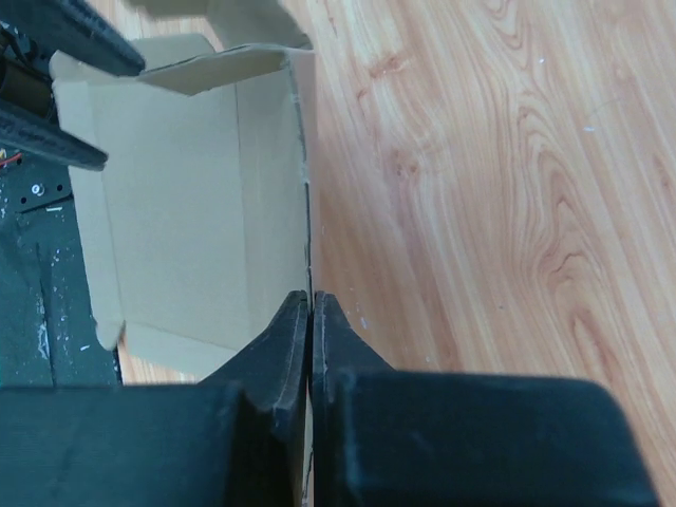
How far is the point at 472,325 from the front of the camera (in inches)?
13.25

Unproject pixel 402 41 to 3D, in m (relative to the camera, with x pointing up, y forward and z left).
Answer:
(0.175, 0.377, -0.053)

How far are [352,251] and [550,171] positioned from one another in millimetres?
158

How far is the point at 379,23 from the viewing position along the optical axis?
383 mm

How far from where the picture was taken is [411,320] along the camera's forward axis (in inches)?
13.54

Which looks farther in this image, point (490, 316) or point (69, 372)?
point (69, 372)

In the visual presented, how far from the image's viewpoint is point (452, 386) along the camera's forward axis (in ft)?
0.114

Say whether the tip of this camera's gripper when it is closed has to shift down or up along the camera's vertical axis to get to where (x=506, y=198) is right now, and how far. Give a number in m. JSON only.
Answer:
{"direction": "up", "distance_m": 0.059}

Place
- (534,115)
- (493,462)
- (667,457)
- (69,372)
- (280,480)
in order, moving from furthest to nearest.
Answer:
(69,372)
(534,115)
(667,457)
(280,480)
(493,462)

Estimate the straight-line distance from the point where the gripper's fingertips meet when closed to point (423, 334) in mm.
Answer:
212

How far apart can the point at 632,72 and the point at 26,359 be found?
54.5 cm

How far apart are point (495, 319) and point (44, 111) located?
42.8 cm

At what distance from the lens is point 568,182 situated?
1.116 ft

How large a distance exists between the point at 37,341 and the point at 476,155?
0.406 meters

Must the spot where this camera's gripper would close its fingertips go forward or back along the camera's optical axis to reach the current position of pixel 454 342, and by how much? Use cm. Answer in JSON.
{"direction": "forward", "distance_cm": 18.8}

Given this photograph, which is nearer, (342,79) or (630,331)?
(630,331)

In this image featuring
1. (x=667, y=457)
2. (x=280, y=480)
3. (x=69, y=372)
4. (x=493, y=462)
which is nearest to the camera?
(x=493, y=462)

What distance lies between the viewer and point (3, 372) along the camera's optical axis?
1.267 ft

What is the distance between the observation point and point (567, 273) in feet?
1.087

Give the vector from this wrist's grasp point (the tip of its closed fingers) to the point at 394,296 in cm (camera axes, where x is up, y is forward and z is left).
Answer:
(-1.5, 20.0, -5.8)

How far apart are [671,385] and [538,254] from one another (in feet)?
0.385

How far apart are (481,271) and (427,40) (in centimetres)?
19.3

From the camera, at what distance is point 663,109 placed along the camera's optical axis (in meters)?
0.337

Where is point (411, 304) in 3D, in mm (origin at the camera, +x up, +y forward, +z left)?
(-38, 346, -55)

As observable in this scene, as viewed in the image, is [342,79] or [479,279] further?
[342,79]

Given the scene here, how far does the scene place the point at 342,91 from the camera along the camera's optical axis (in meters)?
0.380

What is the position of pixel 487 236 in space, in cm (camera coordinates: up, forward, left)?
(1.3, 34.4, -11.0)
